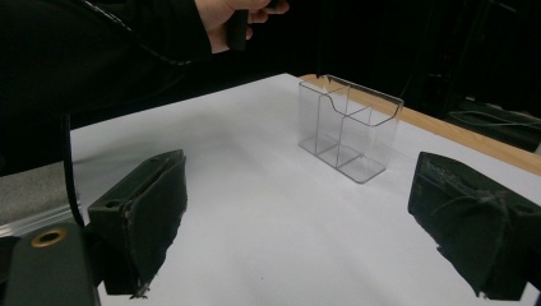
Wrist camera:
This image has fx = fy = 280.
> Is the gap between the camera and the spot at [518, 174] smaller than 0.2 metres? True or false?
False.
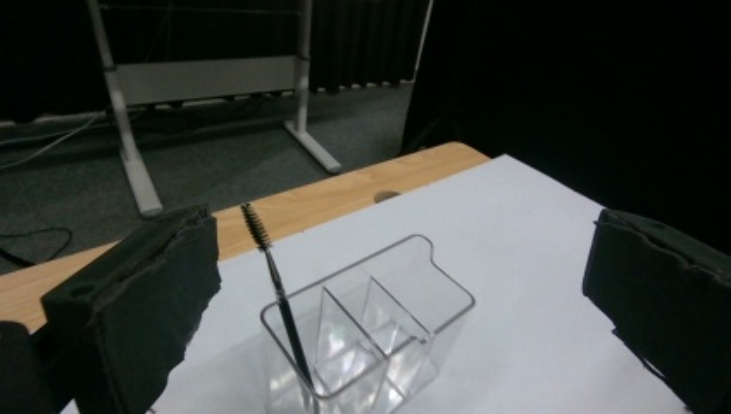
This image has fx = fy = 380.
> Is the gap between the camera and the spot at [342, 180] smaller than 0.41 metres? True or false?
False.
